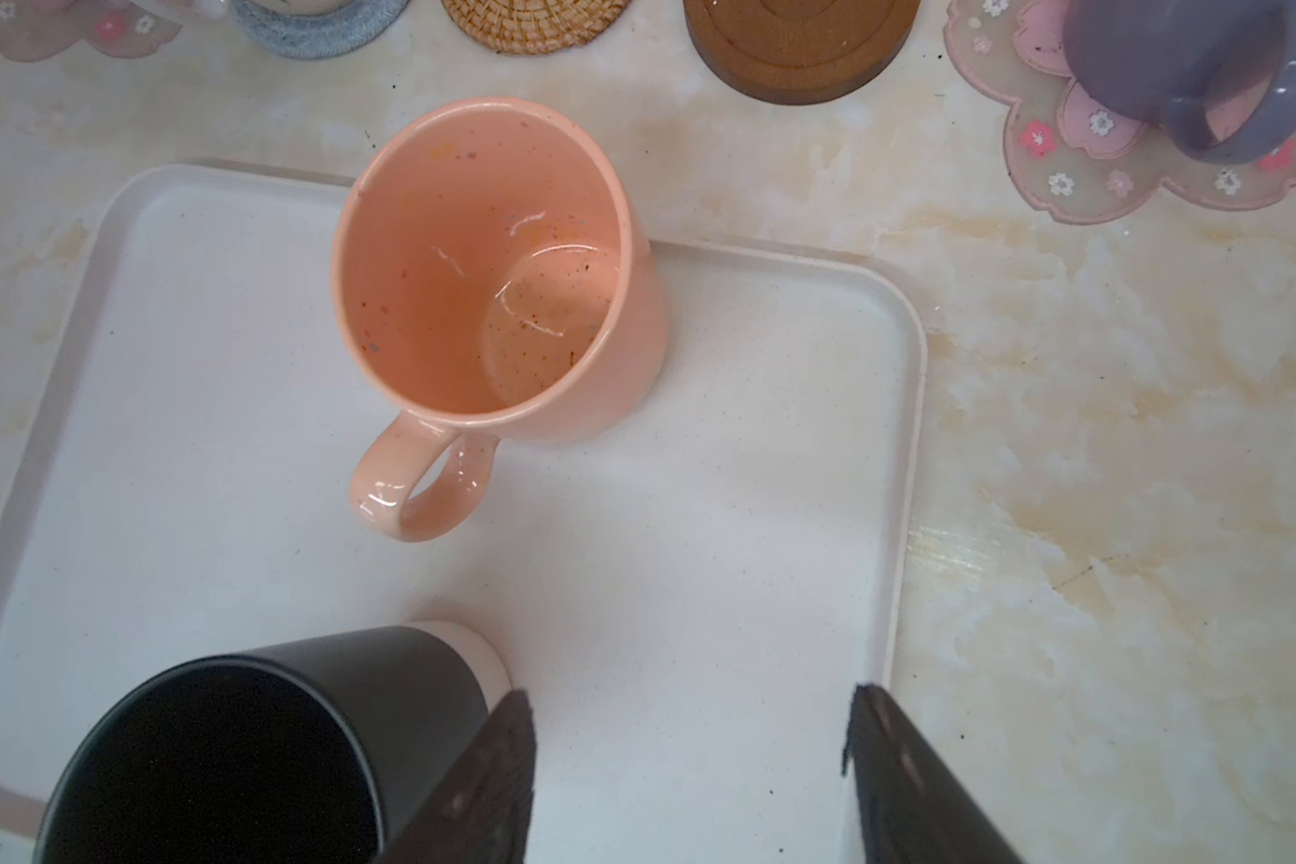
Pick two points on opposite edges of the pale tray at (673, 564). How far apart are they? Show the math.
Actual span ≈ 39.3 cm
Opposite edges: (9, 497), (891, 630)
Span in pixels = √((891 - 9)² + (630 - 497)²) = 892 px
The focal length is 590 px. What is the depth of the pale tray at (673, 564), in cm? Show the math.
Distance = focal length · actual span / span in pixels = 590 · 39.3 / 892 = 26.0 cm
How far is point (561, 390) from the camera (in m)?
0.156
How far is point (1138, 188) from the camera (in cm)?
24.7
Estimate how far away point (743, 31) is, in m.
0.269
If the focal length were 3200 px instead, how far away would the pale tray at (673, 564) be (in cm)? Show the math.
Distance = focal length · actual span / span in pixels = 3200 · 39.3 / 892 = 141.0 cm
